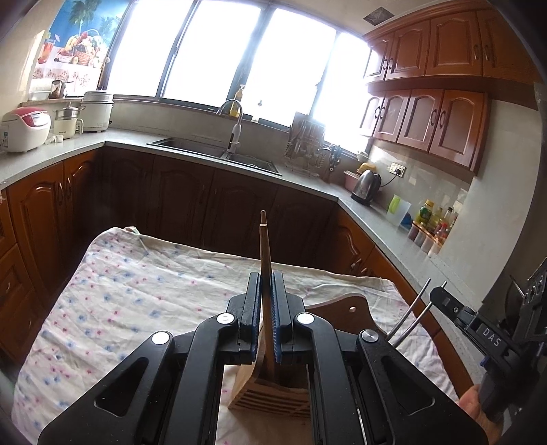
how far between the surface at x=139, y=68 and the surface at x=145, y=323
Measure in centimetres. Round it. Best guess: 209 cm.
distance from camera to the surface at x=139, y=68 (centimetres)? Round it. It's 127 cm away.
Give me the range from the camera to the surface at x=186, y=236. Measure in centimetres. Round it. The depth is 123 cm.
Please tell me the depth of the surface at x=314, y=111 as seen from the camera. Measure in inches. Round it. The surface at x=314, y=111 sits about 63 in away.
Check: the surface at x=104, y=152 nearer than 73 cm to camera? No.
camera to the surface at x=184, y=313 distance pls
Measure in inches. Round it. About 12 in from the camera.
